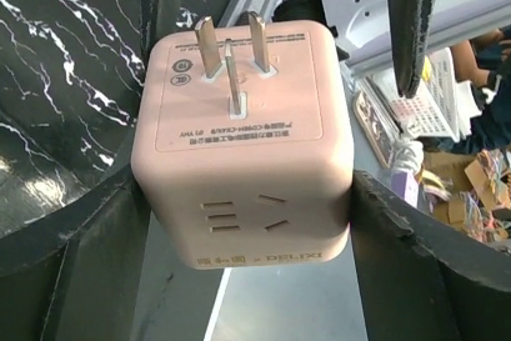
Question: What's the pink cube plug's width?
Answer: 5.5 cm

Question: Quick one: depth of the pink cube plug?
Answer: 12.0 cm

